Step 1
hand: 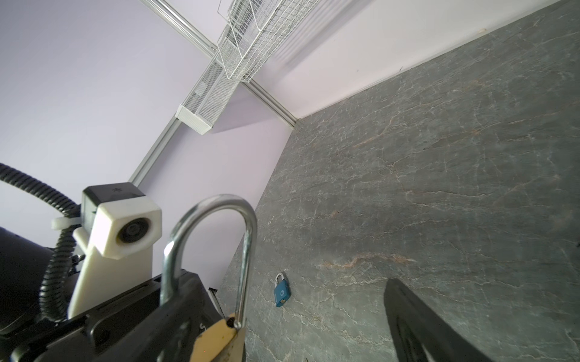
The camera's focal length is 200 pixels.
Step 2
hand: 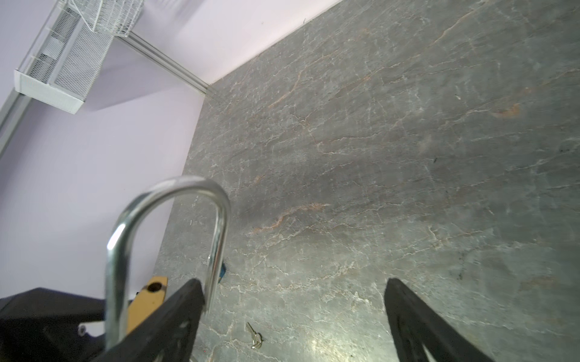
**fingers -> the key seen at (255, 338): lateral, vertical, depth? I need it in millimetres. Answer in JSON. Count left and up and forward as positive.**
{"left_mm": 57, "up_mm": -273, "forward_mm": 116}

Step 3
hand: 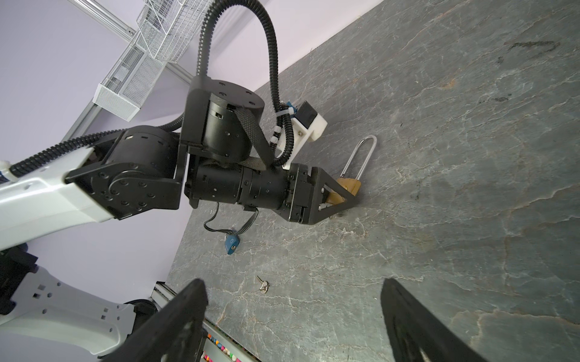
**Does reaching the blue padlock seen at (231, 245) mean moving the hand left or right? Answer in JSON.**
{"estimate": "left"}

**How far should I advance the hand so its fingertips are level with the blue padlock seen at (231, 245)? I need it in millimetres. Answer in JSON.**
{"estimate_mm": 293}

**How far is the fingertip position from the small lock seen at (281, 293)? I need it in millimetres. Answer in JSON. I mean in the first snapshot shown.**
{"estimate_mm": 389}

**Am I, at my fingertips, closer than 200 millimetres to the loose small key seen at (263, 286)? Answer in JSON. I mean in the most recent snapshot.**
{"estimate": false}

